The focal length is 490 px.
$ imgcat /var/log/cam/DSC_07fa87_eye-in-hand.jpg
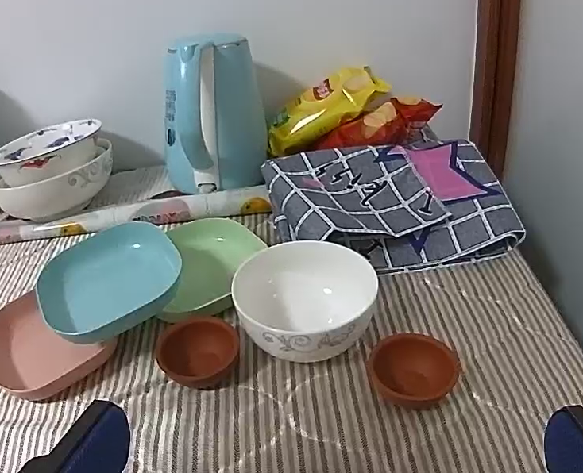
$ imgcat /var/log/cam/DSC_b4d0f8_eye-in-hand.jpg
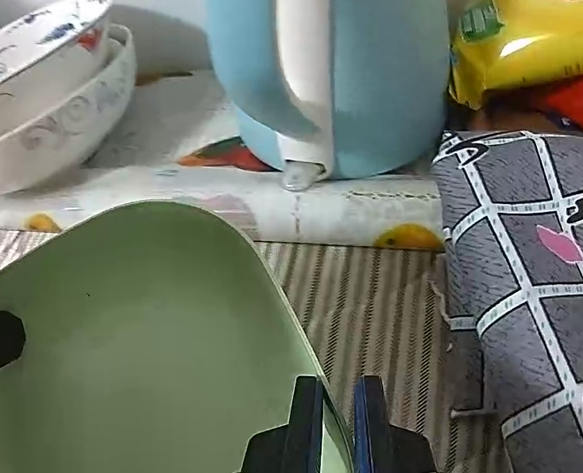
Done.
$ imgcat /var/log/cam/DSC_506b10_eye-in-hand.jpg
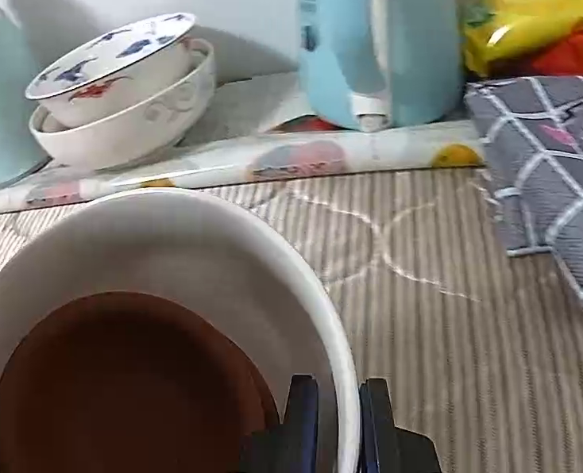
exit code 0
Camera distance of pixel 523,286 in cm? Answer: 28 cm.
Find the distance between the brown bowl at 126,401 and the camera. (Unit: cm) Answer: 12 cm.
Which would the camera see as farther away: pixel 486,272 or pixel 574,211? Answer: Pixel 486,272.
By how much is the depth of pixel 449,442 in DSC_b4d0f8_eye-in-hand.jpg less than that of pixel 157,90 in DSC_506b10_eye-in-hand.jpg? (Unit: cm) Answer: 20 cm.
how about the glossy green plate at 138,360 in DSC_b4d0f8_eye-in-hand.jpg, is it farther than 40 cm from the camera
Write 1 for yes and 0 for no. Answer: 0
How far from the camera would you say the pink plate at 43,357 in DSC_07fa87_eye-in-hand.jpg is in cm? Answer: 42 cm.
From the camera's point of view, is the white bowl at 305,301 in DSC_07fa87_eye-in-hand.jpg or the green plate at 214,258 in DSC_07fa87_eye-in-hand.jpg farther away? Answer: The green plate.
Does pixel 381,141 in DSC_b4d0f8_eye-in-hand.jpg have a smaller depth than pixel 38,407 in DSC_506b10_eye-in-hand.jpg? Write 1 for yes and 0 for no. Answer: 0
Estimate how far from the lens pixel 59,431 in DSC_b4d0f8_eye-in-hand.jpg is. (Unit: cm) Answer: 16 cm.
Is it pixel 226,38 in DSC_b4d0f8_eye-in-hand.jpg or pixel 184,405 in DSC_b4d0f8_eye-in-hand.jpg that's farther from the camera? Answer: Pixel 226,38 in DSC_b4d0f8_eye-in-hand.jpg.
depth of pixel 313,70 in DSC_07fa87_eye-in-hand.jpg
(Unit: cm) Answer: 73 cm.
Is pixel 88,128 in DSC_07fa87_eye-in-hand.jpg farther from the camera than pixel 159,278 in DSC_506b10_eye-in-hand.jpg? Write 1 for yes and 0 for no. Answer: 1
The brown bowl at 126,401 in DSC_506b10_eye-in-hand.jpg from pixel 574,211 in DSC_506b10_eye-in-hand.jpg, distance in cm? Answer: 24 cm.
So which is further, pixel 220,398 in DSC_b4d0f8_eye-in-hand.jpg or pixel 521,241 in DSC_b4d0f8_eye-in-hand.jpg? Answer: Pixel 521,241 in DSC_b4d0f8_eye-in-hand.jpg.
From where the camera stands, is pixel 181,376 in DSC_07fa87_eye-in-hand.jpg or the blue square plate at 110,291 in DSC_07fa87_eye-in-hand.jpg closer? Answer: Pixel 181,376 in DSC_07fa87_eye-in-hand.jpg.
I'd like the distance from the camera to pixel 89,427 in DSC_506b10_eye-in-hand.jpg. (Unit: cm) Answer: 12 cm.
